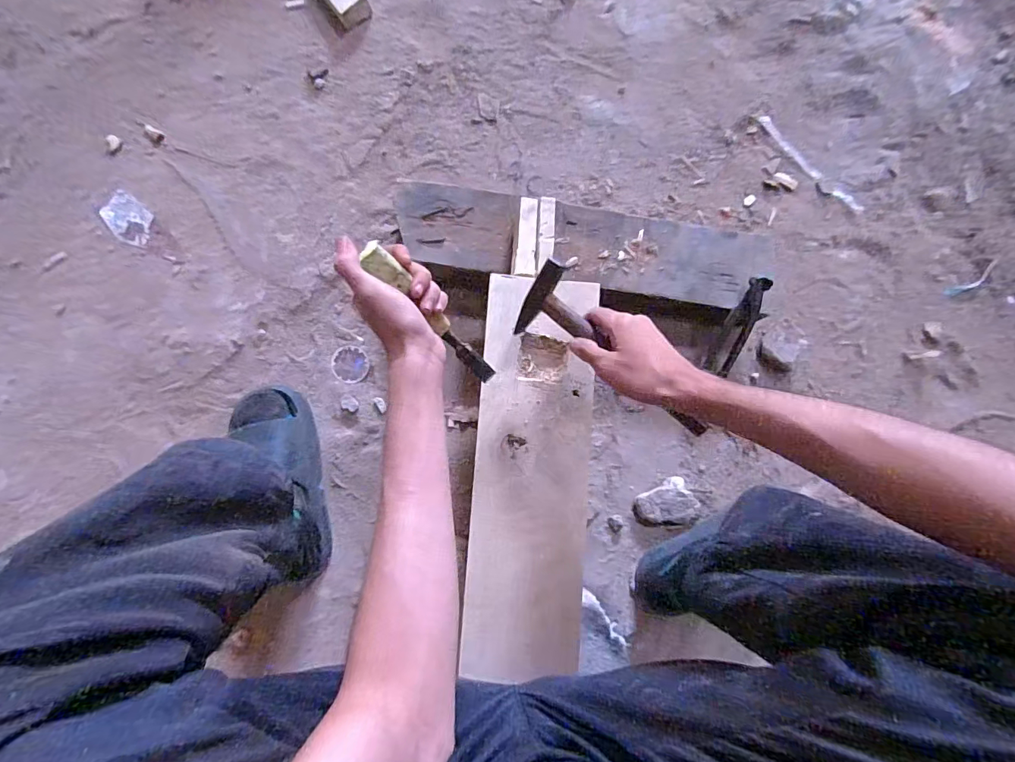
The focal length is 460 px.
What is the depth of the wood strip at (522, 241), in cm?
57.9
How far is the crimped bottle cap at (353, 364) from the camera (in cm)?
68.0
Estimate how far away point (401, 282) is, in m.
0.45
